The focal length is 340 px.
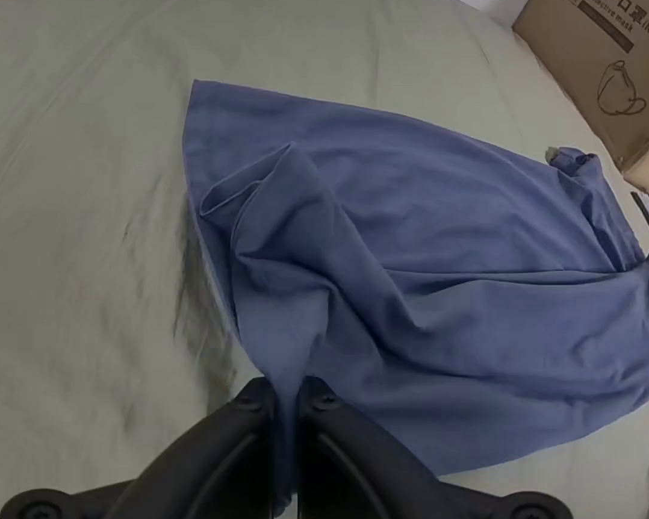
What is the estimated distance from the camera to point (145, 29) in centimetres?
27.3

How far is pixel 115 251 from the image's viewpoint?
0.571 feet

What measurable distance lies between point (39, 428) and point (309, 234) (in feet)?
0.592

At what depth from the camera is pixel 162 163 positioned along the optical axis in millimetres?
209

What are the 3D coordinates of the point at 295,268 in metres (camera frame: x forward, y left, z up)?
(0.178, 0.015, -0.005)

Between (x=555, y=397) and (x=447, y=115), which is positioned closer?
(x=555, y=397)

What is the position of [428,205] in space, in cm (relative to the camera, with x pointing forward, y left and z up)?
(25.7, -8.1, 4.1)

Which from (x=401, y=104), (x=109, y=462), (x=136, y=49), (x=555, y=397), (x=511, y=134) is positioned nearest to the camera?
(x=109, y=462)

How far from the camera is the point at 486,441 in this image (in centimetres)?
18.6

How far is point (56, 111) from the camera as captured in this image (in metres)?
0.198

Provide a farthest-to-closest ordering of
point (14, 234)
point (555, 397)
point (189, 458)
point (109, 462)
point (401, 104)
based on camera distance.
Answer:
point (401, 104)
point (555, 397)
point (14, 234)
point (109, 462)
point (189, 458)

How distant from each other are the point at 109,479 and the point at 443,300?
21.8 cm

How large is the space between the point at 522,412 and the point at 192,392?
21.3 cm

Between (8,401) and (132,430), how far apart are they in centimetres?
7.4

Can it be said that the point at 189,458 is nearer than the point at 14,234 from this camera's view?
Yes

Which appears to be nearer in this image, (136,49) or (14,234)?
(14,234)

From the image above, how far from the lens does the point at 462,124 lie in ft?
1.140

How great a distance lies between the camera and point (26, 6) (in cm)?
25.0

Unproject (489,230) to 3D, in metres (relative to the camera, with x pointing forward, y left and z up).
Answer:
(0.267, -0.139, 0.022)

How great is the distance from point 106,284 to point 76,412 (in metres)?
0.073

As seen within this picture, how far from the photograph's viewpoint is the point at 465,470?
0.576 feet

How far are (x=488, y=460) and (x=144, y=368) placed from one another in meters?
0.214

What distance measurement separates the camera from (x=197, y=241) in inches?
7.62
